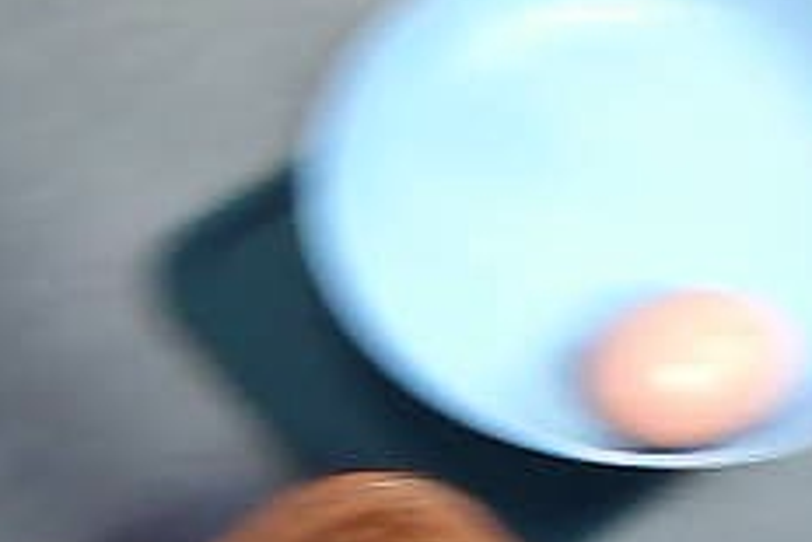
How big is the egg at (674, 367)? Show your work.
Physical span ≈ 6.5 cm
Edge pixels: (586, 367), (796, 367)
Span in the image = 796 − 586 = 210 px
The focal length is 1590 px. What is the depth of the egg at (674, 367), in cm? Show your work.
Distance = focal length × physical span / span in the image = 1590 × 6.5 / 210 = 49.2 cm
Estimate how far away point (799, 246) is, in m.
0.522
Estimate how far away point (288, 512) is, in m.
0.419
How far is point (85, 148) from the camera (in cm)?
56.2
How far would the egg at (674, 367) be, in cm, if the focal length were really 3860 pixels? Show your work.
Distance = focal length × physical span / span in the image = 3860 × 6.5 / 210 = 119.5 cm
